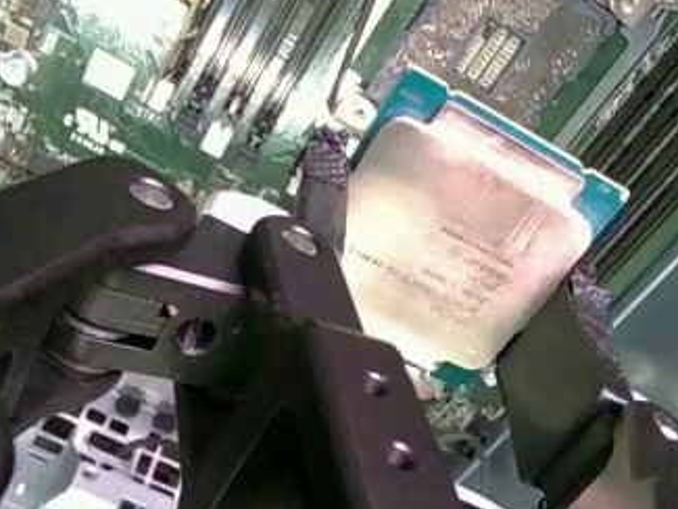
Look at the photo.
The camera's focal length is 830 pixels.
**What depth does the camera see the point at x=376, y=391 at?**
87 mm from the camera.

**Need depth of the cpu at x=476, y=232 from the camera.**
142 mm or so.

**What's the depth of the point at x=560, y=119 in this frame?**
257 mm or so.

